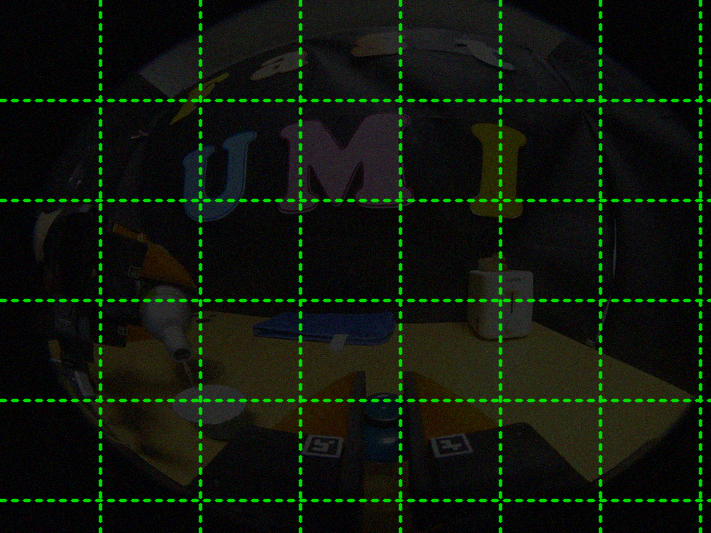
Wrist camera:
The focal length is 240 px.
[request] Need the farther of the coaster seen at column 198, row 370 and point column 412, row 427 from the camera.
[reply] the coaster seen at column 198, row 370
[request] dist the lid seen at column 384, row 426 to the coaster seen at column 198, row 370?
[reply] 41.5 centimetres
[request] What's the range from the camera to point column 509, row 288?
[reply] 41.8 centimetres
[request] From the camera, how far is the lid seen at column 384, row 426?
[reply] 8.8 centimetres
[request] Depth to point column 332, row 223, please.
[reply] 65.3 centimetres
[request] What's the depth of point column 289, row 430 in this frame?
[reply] 7.1 centimetres
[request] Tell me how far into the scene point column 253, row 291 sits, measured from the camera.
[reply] 75.0 centimetres
